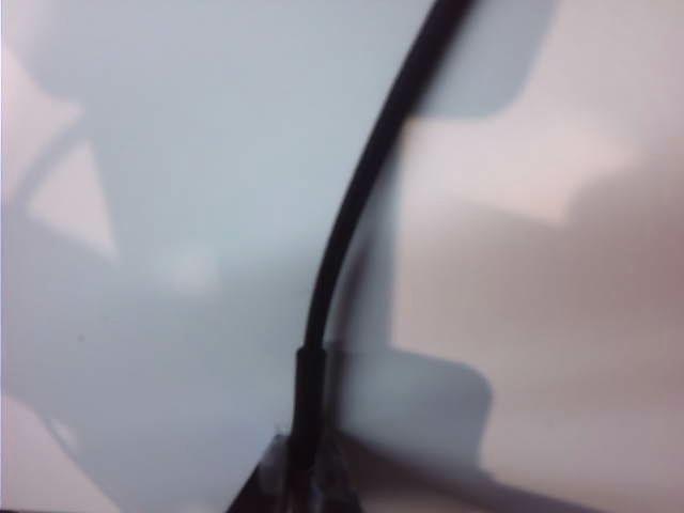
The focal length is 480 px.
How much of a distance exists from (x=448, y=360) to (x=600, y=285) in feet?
0.09

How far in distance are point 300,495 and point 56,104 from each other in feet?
0.29

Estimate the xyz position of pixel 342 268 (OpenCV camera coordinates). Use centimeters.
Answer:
(-0.1, 0.2, 8.2)

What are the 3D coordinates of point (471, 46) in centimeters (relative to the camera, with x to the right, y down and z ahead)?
(1.6, -2.6, 6.2)

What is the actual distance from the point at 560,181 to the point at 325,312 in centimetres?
4.3

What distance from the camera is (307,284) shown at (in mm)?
88

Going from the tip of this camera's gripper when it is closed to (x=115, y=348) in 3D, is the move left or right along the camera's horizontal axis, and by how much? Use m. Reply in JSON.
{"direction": "left", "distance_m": 0.045}

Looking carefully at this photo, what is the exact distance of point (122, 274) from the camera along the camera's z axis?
102 millimetres

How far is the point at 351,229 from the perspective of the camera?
7.7 centimetres

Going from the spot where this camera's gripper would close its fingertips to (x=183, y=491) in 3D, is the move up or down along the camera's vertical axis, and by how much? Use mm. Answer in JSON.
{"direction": "down", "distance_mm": 28}

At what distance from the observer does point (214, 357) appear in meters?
0.10

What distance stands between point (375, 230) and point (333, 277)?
0.44 inches

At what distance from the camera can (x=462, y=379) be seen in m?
0.09

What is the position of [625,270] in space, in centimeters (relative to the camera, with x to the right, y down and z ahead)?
(3.9, 0.2, 6.9)

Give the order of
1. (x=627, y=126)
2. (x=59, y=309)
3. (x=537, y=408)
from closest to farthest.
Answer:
1. (x=627, y=126)
2. (x=537, y=408)
3. (x=59, y=309)

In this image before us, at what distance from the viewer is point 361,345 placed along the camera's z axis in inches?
3.55

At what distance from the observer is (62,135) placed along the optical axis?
8.9 centimetres

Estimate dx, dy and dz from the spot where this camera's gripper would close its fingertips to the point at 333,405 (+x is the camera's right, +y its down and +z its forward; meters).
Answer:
(0.006, -0.006, 0.005)

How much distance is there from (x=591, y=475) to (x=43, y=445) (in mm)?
150

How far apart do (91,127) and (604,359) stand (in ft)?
0.31

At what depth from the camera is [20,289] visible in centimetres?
11.5

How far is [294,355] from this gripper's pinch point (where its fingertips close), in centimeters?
1.7

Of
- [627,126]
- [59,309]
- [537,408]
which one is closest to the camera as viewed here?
[627,126]

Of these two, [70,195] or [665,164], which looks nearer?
[665,164]

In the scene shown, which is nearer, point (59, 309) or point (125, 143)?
point (125, 143)

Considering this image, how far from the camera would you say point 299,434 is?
94mm
